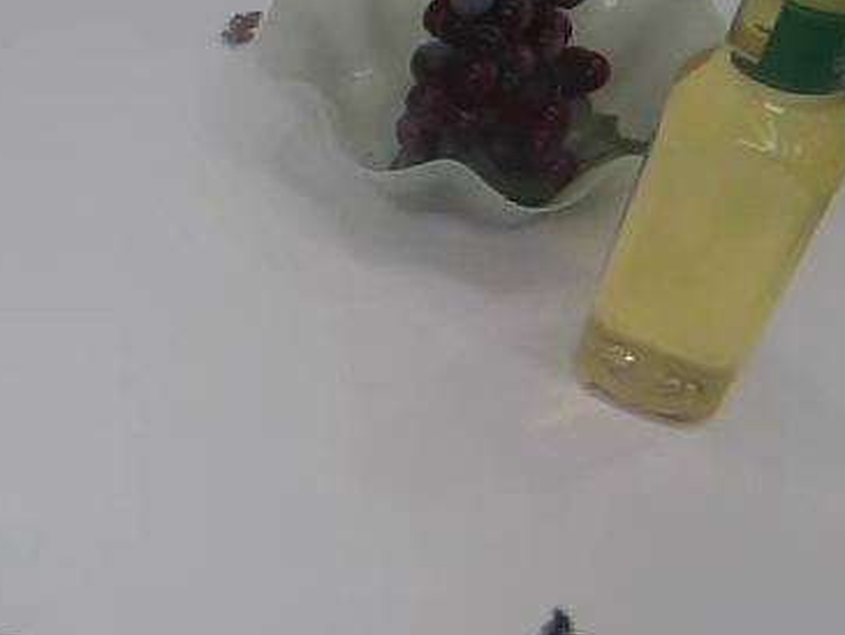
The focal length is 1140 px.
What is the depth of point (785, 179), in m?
0.35
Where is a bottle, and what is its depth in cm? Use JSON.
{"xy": [762, 133], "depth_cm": 35.0}
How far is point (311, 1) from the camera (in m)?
0.52
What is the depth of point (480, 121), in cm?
47.1
